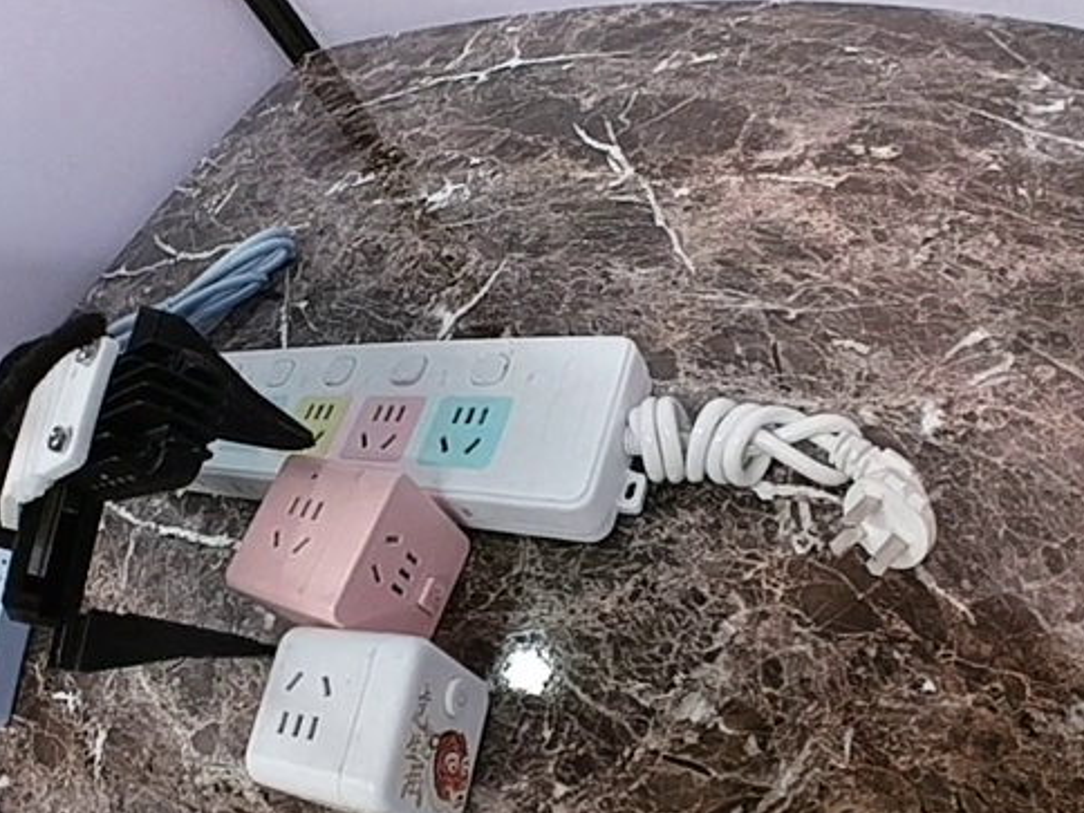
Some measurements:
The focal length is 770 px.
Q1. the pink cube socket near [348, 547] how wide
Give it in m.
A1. 0.080

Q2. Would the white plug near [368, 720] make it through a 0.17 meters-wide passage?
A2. Yes.

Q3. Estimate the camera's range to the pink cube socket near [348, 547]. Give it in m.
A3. 0.261

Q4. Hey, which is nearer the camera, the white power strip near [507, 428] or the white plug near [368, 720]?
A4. white plug

